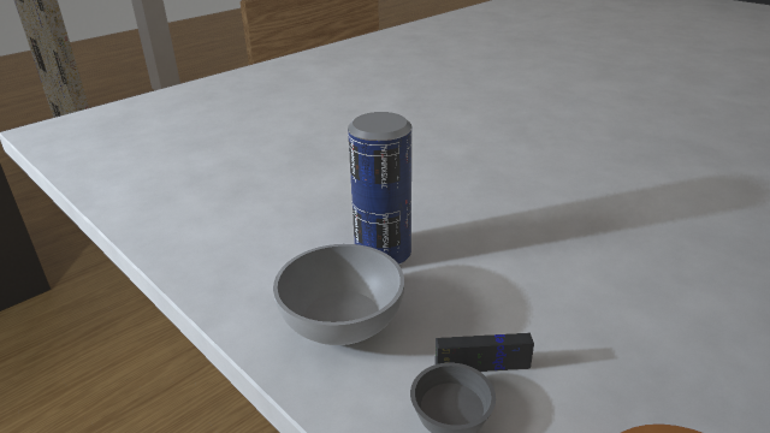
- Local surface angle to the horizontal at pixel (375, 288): 49 deg
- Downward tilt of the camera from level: 32 deg
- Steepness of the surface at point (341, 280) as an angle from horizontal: 47 deg
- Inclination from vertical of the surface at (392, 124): 89 deg
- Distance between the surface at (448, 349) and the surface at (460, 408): 41mm
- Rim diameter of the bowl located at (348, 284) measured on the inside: 94mm
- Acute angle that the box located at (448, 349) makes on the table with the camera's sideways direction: 3 deg
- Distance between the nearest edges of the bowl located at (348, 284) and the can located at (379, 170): 23mm
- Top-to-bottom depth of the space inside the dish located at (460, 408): 13mm
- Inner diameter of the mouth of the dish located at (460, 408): 50mm
